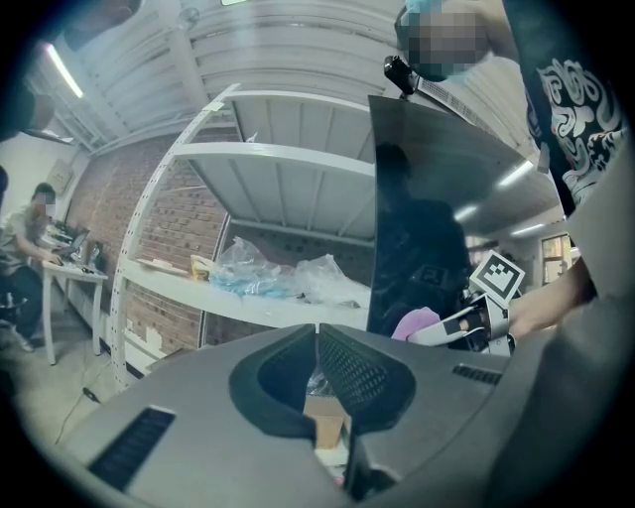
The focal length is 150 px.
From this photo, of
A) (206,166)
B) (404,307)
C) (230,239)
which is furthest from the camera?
(230,239)

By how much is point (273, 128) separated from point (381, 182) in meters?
0.83

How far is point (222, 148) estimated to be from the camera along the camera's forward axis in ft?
1.23

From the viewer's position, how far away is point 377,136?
1.049 ft

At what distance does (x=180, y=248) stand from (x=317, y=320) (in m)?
1.30

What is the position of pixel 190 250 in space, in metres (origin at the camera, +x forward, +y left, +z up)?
(0.959, 0.994, 0.006)

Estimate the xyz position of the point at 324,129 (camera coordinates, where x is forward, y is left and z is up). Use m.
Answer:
(0.709, -0.042, 0.693)

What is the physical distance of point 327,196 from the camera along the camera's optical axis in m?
0.63

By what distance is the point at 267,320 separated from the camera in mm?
278

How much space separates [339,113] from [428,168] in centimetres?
61.4

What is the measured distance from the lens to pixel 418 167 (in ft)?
0.96

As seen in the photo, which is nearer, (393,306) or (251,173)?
(393,306)

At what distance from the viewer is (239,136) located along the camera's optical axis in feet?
2.56

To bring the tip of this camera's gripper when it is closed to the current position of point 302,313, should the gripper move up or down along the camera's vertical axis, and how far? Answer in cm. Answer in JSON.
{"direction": "down", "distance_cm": 7.4}

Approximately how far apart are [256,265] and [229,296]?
3.79 inches

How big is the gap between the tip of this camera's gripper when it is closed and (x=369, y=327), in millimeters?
181

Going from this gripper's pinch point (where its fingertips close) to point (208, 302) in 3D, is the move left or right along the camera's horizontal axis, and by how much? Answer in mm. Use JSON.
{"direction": "left", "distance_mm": 244}

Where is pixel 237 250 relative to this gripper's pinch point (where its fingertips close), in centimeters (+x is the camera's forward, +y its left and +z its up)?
(17.9, 17.4, 5.5)

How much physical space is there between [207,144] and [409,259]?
0.68m

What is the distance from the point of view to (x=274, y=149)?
0.39 m

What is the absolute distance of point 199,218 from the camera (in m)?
1.04

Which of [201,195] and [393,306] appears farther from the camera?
[201,195]

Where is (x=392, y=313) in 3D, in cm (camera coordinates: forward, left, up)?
(24.3, -13.5, -11.2)

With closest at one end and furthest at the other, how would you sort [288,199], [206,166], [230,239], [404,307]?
[404,307], [206,166], [288,199], [230,239]

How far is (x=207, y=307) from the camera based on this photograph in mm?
272

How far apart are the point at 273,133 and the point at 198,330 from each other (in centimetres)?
133.3

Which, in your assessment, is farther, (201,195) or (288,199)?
(201,195)
